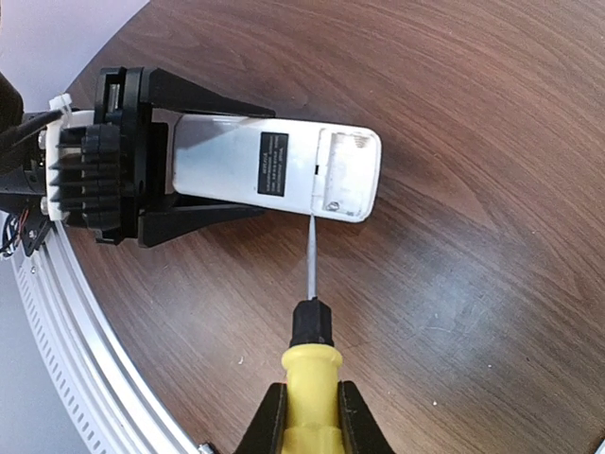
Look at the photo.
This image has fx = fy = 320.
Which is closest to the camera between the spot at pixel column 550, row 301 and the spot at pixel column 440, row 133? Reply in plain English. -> the spot at pixel column 550, row 301
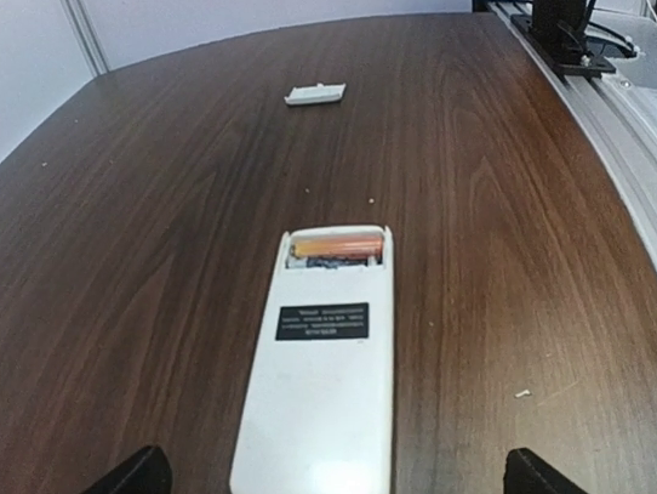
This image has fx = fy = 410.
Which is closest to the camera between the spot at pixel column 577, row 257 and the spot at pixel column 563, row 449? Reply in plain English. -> the spot at pixel column 563, row 449
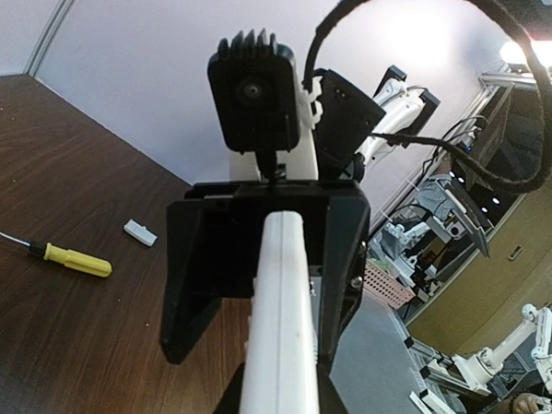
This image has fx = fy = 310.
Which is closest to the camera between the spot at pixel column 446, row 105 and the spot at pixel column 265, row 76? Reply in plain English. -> the spot at pixel column 265, row 76
